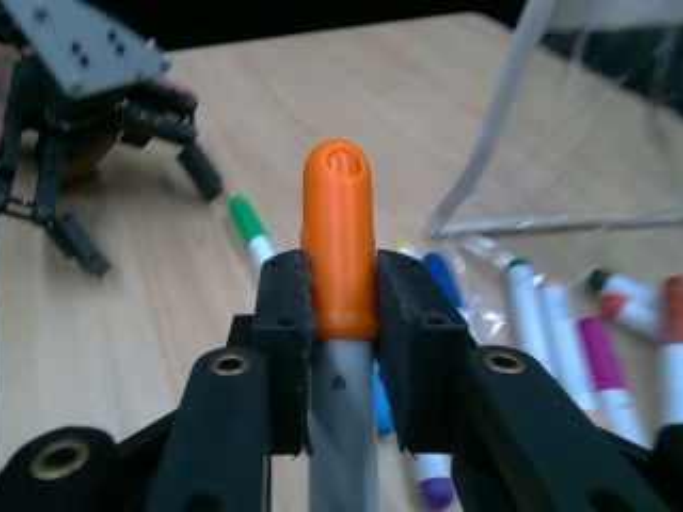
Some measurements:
[request] Compare the spot at (477,84) with the orange-capped marker @ (340,242): which one is closer to the camera?
A. the orange-capped marker @ (340,242)
B. the spot at (477,84)
[reply] A
[request] Between the spot at (97,340) and the spot at (568,218), how much farther out is the latter?
A. 0.050 m
B. 0.208 m
C. 0.102 m
[reply] C
[request] Looking at this photo, is the spot at (269,218) or the spot at (265,327) farther from where the picture was taken?
A. the spot at (265,327)
B. the spot at (269,218)
[reply] B
[request] How far away does the spot at (139,395) sit from the point where this was shot?
A. 0.125 m
B. 0.224 m
C. 0.402 m
[reply] B
[request] What's the as-the-crow-flies distance from the spot at (265,327) to the orange-capped marker @ (340,242)?
A. 0.059 m
B. 0.026 m
C. 0.039 m
[reply] C
[request] How far off is the spot at (212,71) from whoever took this picture?
A. 0.482 m
B. 0.759 m
[reply] A
